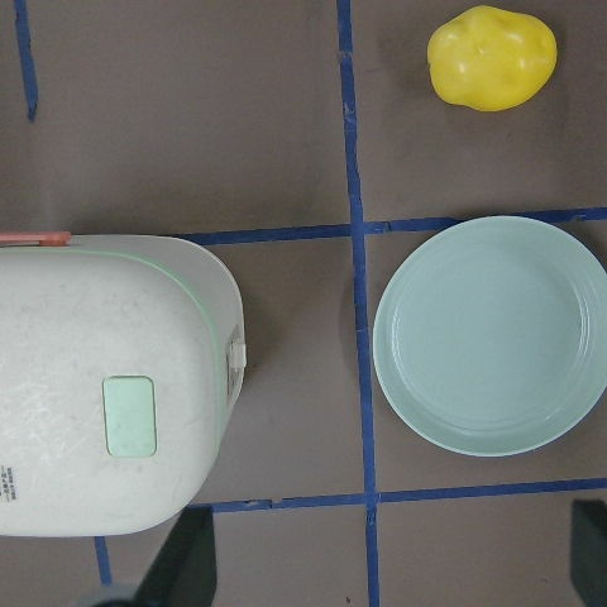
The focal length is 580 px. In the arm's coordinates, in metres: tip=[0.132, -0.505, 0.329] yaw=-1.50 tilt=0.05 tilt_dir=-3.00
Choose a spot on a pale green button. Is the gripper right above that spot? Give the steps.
Pale green button: at (128, 392)
Spot straight below the gripper: (359, 315)
Error right in the picture ~ -0.126 m
Error up in the picture ~ -0.008 m
Picture right, in the arm's axes = (cos(yaw), sin(yaw)) = (cos(-1.50), sin(-1.50)) = (0.071, -0.997)
Picture up, in the arm's axes = (-sin(yaw), cos(yaw)) = (0.997, 0.071)
Move = error right * picture right + error up * picture up = -0.126 * (0.071, -0.997) + (-0.008) * (0.997, 0.071) = (-0.017, 0.125) m
Goal = tip + move = (0.132, -0.505) + (-0.017, 0.125) = (0.115, -0.380) m
Length of the move = sqrt((-0.017)**2 + 0.125**2) = 0.126 m
Lined up (within 0.02 m)? 0.126 >= 0.02, so no
